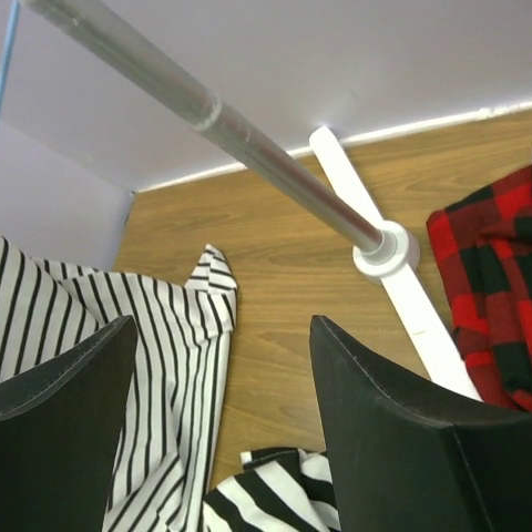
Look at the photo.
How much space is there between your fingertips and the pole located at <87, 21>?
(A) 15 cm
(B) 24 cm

(A)

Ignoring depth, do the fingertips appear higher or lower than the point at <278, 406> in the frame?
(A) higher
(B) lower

(A)

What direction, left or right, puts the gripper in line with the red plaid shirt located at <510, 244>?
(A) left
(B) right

(B)

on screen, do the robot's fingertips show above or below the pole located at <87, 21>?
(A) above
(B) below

(B)

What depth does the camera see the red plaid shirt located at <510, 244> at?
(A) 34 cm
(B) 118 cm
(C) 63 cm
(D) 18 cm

(A)

